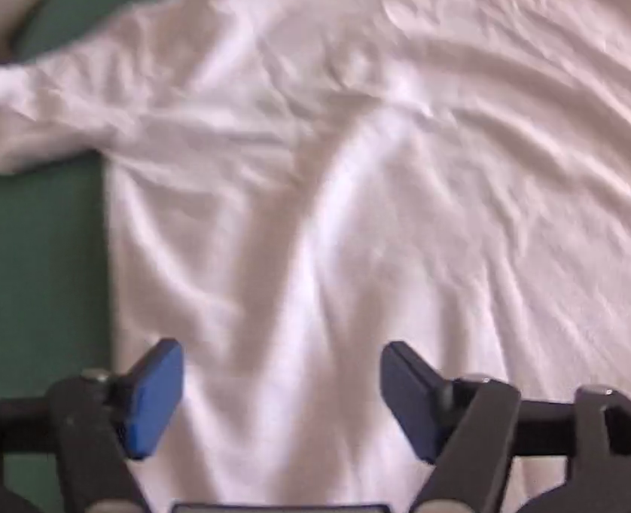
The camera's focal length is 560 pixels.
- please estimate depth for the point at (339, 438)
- 22.2 centimeters
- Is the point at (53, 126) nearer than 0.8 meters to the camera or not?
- Yes
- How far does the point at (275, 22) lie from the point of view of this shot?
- 42.9 centimeters
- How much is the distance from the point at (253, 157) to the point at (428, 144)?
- 10.3 centimeters
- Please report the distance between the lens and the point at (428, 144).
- 31.8 centimeters
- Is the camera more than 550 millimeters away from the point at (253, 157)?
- No
